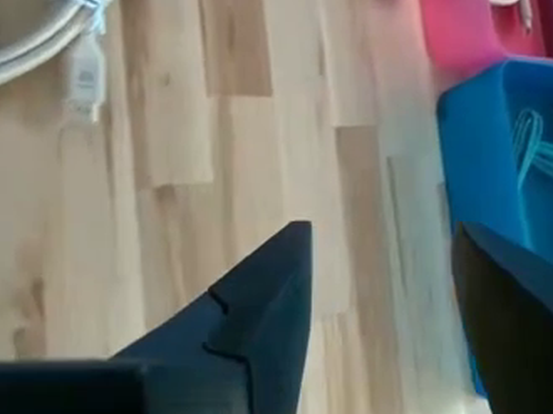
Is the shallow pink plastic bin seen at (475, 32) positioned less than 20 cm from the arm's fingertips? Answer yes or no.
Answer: no
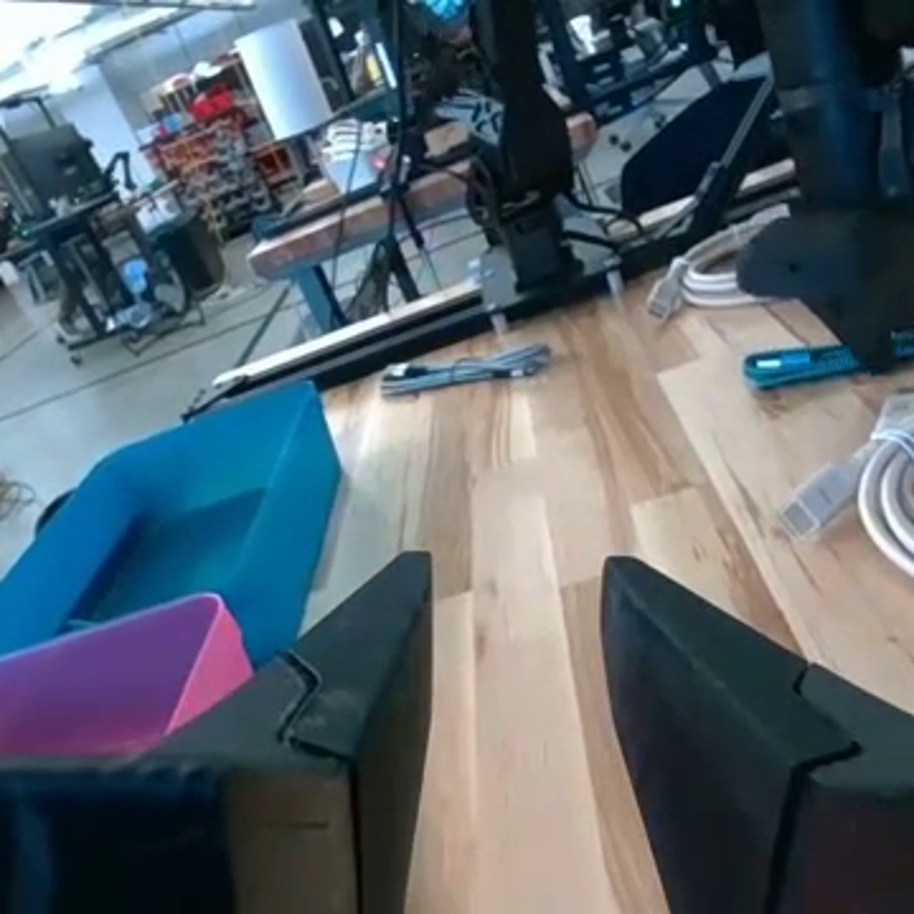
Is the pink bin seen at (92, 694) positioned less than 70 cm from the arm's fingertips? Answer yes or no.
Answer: yes
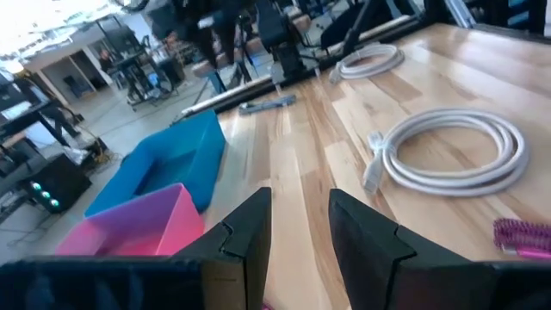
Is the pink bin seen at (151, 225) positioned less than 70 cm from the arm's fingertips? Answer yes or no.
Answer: yes
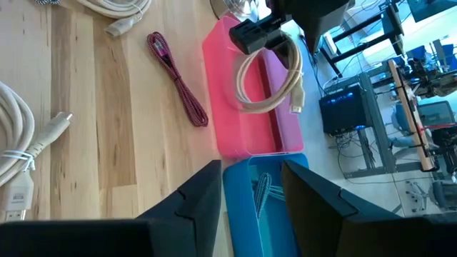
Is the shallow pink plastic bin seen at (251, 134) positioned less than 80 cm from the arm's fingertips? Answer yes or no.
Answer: yes
